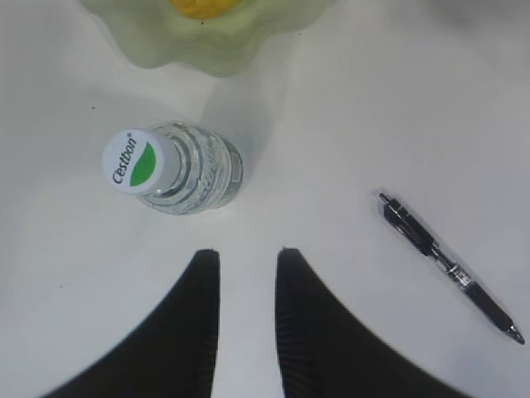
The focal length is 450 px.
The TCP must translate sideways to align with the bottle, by 3.3 centimetres left.
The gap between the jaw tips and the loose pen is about 27.5 centimetres.
